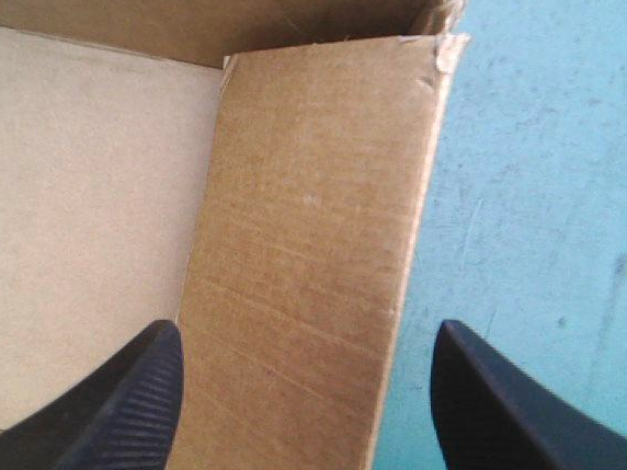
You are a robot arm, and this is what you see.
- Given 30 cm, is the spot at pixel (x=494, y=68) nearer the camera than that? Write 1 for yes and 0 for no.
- 1
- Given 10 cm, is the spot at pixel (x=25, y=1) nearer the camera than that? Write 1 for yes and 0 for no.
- 0
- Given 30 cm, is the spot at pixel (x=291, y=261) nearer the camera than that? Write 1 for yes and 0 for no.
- 1
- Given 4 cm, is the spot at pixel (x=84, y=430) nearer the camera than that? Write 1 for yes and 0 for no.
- 0
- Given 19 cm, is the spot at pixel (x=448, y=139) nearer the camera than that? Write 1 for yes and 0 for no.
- 0
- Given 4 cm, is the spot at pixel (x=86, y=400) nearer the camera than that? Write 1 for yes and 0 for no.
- 0
